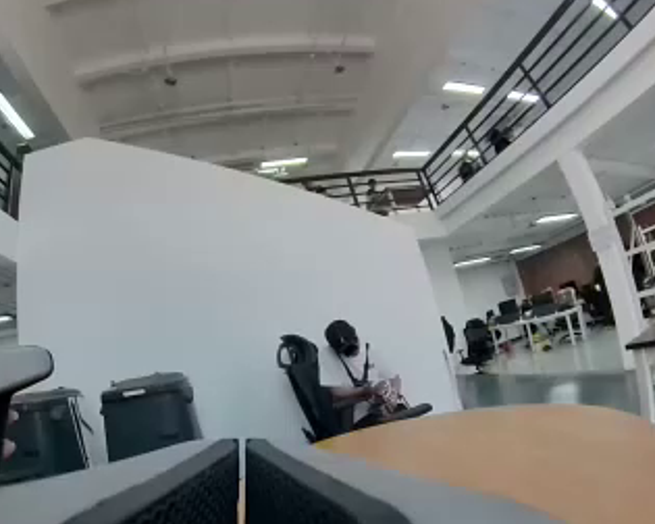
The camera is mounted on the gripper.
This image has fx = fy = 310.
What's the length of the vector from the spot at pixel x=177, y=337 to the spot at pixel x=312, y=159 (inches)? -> Around 296.0in, point to point.
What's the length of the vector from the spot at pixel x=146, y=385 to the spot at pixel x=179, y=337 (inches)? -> Around 35.7in, point to point.
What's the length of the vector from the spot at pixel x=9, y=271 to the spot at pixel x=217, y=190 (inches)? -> Around 97.4in, point to point.
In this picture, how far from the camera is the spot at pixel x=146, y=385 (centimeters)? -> Roughly 157.3cm.
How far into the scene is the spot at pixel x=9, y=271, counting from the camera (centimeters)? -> 226.2cm or so.
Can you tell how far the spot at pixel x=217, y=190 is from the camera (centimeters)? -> Maybe 302.8cm.
